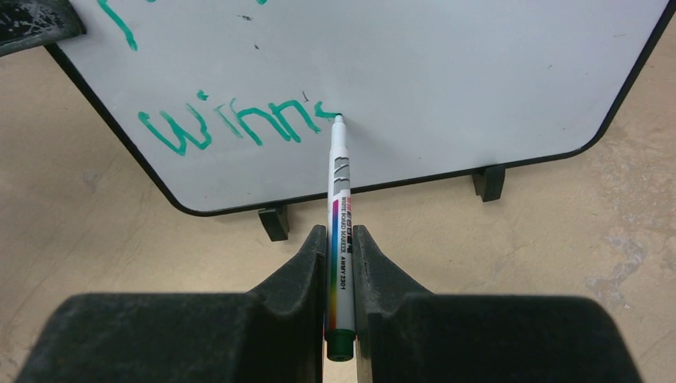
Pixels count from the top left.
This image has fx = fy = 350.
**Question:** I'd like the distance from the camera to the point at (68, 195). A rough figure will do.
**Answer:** 0.28 metres

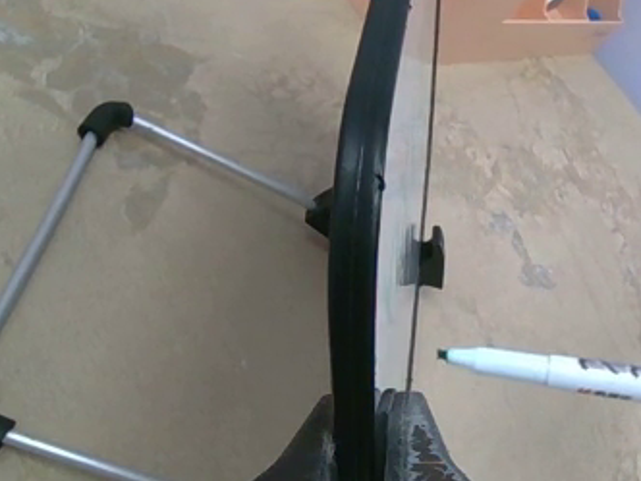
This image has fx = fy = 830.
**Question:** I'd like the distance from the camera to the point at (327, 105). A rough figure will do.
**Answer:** 0.46 metres

